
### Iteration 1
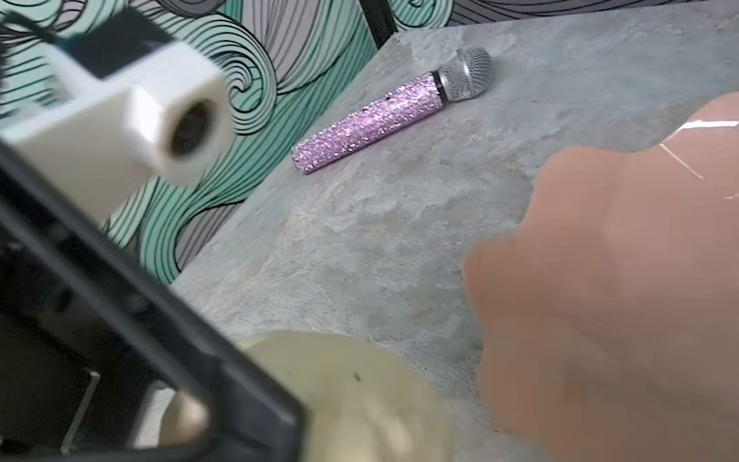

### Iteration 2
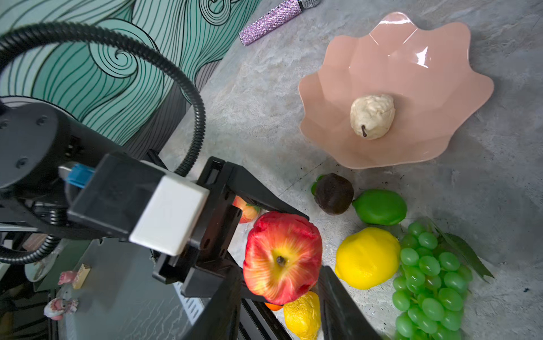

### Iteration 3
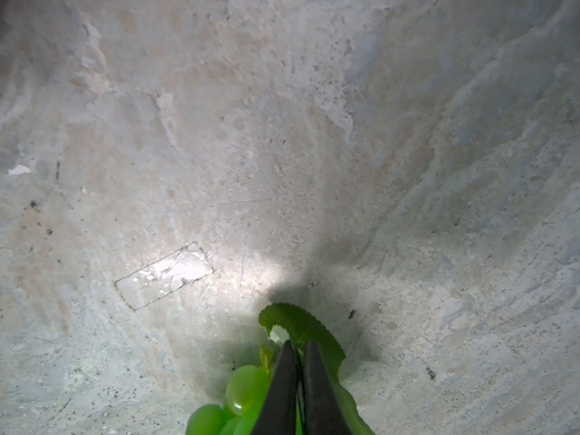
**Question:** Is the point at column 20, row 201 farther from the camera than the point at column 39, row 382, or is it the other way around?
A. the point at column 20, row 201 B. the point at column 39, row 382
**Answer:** B.

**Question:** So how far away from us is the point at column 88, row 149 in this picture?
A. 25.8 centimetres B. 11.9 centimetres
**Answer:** B.

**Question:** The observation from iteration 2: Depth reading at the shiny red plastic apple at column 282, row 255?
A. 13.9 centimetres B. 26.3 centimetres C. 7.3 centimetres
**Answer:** A.

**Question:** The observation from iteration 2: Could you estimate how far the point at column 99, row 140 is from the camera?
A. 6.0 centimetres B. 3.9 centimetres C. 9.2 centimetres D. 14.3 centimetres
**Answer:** D.

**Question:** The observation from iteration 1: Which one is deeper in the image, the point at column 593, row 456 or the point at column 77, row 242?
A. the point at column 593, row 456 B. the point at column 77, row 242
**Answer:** A.

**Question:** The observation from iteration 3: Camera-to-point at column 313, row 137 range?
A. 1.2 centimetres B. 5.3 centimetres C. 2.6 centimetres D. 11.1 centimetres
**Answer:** D.

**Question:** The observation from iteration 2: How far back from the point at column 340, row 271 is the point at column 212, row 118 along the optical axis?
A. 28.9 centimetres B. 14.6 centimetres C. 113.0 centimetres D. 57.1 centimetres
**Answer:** A.

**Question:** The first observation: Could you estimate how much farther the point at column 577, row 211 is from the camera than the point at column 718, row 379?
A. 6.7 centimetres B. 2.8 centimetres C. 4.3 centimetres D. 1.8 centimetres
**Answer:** A.

